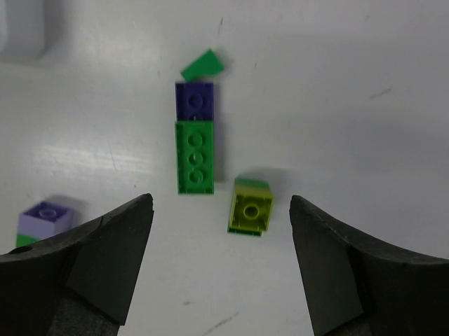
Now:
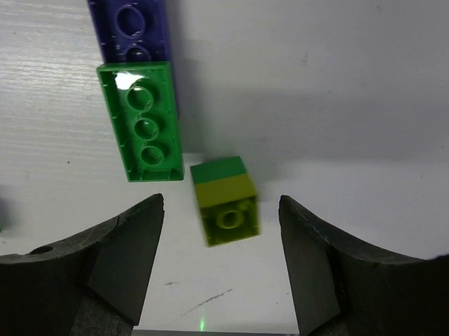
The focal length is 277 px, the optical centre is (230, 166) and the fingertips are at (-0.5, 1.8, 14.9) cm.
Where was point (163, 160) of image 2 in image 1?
[202, 181]
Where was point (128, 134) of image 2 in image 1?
[183, 163]
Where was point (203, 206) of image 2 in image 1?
[237, 194]
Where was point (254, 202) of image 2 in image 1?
[270, 205]
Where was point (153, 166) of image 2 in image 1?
[195, 184]
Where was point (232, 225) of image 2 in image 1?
[252, 217]
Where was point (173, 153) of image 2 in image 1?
[208, 176]
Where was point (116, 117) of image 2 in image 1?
[179, 151]
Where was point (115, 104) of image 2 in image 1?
[180, 143]
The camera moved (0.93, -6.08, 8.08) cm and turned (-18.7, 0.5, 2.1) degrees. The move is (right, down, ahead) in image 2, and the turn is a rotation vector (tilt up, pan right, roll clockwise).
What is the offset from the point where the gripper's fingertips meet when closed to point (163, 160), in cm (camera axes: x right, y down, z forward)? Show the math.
In image 1: (202, 181)
Lens distortion: small
With the camera's turn undone = (202, 181) rotated by (18.7, -0.5, -2.1) degrees = (197, 90)
Disparity in y = 90 - 160 = -70 px
Pixels from centre = 90 - 166 = -76 px
Depth = (focal length * move down - pixels from centre * move ahead) / disparity = (277 * (-6.08) - (-76) * 8.08) / (-70) = (-1684.16 - (-614.08)) / (-70) = -1070.08 / (-70) = 15.3 cm
Right of the camera = (x - centre x) * depth / focal length = (163 - 230) * 15.3 / 277 = -3.7 cm
Down from the camera = (y - centre y) * depth / focal length = (160 - 166) * 15.3 / 277 = -0.3 cm
From the fingertips = (right, down, depth) - fingertips = (-3.7, -0.3, 15.3) - (-0.5, 1.8, 14.9) = (-3.2, -2.1, 0.4) cm
Would the fingertips close on that exact spot? no
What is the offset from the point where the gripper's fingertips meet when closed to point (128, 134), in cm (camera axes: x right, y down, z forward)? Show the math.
In image 1: (183, 163)
Lens distortion: small
With the camera's turn undone = (183, 163) rotated by (18.7, -0.5, -2.1) degrees = (176, 71)
Disparity in y = 71 - 134 = -63 px
Pixels from centre = 71 - 166 = -95 px
Depth = (focal length * move down - pixels from centre * move ahead) / disparity = (277 * (-6.08) - (-95) * 8.08) / (-63) = (-1684.16 - (-767.6)) / (-63) = -916.56 / (-63) = 14.5 cm
Right of the camera = (x - centre x) * depth / focal length = (128 - 230) * 14.5 / 277 = -5.3 cm
Down from the camera = (y - centre y) * depth / focal length = (134 - 166) * 14.5 / 277 = -1.7 cm
From the fingertips = (right, down, depth) - fingertips = (-5.3, -1.7, 14.5) - (-0.5, 1.8, 14.9) = (-4.8, -3.5, -0.4) cm
Would the fingertips close on that exact spot? no
